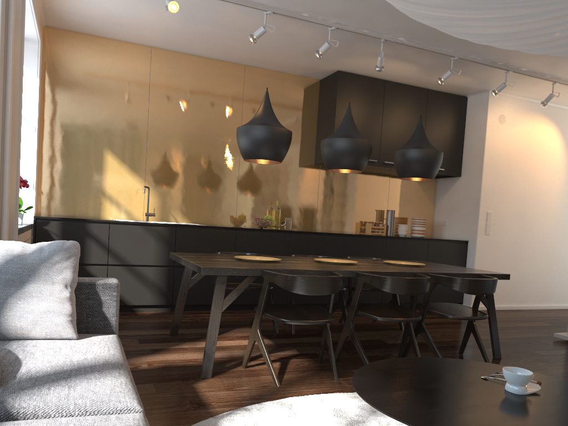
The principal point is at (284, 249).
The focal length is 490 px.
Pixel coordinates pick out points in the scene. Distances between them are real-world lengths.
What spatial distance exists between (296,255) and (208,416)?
250 cm

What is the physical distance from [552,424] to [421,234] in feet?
17.7

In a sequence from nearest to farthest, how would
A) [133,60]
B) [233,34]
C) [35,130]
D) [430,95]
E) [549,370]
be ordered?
[549,370] → [35,130] → [233,34] → [133,60] → [430,95]

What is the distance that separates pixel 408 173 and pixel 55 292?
2.94m

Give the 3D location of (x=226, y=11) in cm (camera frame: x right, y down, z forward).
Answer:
(-51, -209, 431)

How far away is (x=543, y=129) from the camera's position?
6561mm

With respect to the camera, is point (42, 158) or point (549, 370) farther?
point (42, 158)

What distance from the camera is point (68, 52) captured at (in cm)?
503

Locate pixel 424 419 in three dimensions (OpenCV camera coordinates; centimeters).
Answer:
(38, 46, 132)

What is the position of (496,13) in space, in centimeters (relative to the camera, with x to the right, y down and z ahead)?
(46, -51, 106)

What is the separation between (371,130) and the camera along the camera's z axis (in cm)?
595

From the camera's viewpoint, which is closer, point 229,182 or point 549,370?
point 549,370

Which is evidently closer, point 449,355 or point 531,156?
point 449,355

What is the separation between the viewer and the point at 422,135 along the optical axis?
4099mm

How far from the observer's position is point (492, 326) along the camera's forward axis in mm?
3911

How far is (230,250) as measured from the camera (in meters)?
5.14

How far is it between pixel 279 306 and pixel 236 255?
89 centimetres

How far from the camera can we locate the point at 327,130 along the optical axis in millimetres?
5918

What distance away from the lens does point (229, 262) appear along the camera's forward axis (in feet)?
11.1

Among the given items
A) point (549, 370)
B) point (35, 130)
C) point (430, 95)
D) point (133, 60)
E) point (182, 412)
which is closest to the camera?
point (182, 412)

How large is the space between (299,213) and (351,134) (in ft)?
8.17

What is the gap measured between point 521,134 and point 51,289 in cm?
620

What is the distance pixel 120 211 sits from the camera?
5347 millimetres
